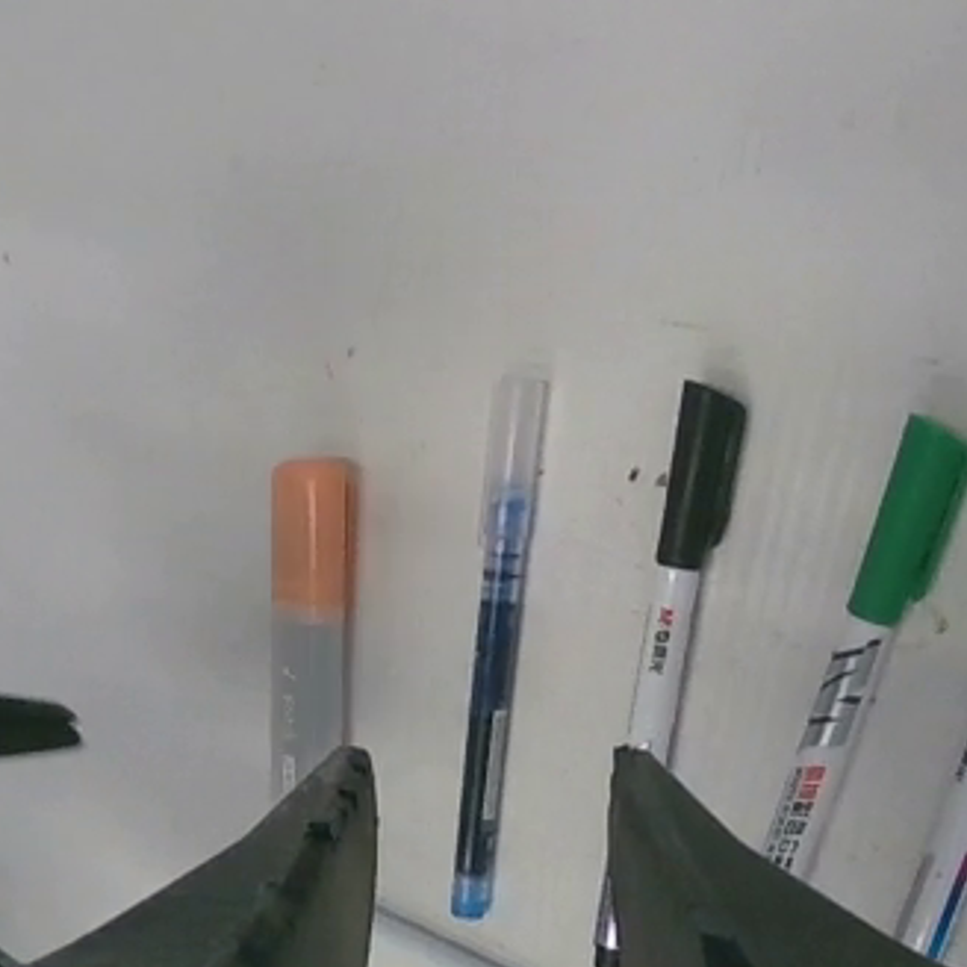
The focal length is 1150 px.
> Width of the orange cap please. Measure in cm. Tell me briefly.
Just about 2.3 cm.
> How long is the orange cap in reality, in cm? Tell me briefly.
It's 4.2 cm long.
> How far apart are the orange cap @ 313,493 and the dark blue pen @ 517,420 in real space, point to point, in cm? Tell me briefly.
Roughly 6.5 cm.
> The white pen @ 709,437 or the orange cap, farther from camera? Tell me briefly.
I'd go with the orange cap.
